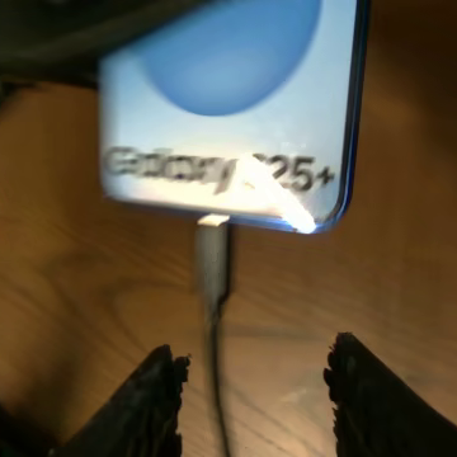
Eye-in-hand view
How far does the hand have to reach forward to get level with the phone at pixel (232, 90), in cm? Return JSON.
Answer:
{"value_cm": 3}
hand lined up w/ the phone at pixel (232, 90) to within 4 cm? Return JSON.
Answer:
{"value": false}
